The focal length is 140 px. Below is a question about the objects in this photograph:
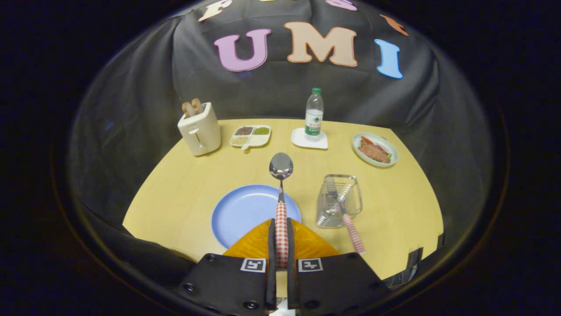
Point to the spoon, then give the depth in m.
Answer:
[281,176], 0.208 m

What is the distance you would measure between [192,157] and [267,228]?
1.778 feet

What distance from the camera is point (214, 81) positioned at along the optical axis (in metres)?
0.61

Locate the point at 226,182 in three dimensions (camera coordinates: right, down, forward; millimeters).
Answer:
(-174, 66, 411)

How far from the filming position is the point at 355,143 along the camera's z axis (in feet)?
1.66

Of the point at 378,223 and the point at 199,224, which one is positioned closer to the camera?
the point at 378,223

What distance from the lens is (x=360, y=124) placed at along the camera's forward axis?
68.6 cm

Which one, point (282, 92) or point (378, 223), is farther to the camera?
point (282, 92)

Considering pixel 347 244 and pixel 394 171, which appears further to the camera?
pixel 394 171

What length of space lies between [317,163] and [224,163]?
0.32m

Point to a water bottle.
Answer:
(314,115)

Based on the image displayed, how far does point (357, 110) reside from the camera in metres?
0.67

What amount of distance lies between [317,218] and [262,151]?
0.33m

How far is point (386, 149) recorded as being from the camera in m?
0.47

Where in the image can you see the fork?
(348, 221)

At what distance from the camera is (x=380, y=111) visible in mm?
624

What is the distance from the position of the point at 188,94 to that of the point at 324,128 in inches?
33.57

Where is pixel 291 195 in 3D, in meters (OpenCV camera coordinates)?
(0.020, 0.097, 0.374)

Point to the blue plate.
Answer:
(241,210)

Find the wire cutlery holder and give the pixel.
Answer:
(338,201)

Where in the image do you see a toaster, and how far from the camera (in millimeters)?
(199, 128), 428 millimeters

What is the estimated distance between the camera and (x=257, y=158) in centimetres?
49.0

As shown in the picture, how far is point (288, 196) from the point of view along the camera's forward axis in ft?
1.12
